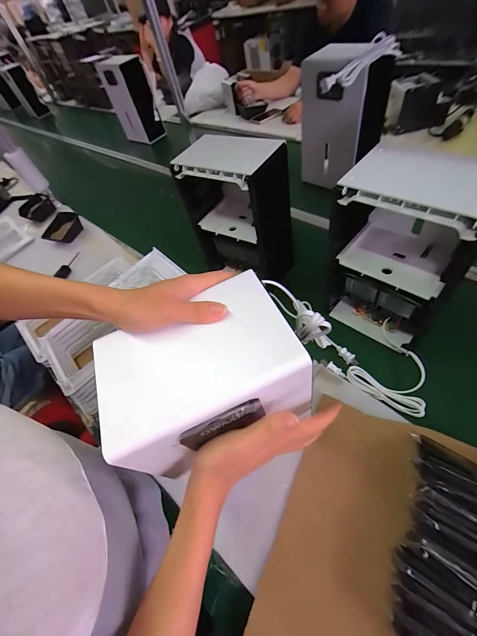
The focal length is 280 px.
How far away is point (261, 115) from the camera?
4.659ft

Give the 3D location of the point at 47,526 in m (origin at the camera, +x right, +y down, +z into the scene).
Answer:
(-0.127, 0.138, 0.183)

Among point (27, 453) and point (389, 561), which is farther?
point (389, 561)

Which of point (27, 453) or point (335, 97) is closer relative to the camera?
point (27, 453)

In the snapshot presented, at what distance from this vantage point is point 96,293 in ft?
0.97

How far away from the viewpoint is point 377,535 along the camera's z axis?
0.42 metres

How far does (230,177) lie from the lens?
0.51 m

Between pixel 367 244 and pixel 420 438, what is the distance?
0.37 meters

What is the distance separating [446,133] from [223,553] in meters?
1.40

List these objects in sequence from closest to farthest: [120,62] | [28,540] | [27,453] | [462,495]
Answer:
1. [28,540]
2. [27,453]
3. [462,495]
4. [120,62]

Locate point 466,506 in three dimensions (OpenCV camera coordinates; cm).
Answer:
(31.4, 26.0, 38.0)

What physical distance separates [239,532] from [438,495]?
1.008 feet

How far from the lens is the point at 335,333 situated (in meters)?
0.69

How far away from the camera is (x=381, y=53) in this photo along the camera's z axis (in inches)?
26.04

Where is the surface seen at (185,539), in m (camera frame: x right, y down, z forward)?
(-0.048, 0.202, 0.250)

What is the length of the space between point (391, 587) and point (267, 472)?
0.21 meters

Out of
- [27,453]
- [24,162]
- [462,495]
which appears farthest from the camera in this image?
[24,162]

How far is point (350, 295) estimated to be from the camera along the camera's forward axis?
636mm

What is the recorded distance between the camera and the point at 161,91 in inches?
81.17

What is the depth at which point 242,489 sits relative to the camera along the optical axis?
46.9 cm

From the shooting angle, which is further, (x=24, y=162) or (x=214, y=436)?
(x=24, y=162)

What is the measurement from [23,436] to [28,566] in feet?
0.32

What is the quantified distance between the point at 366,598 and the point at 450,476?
0.21 m
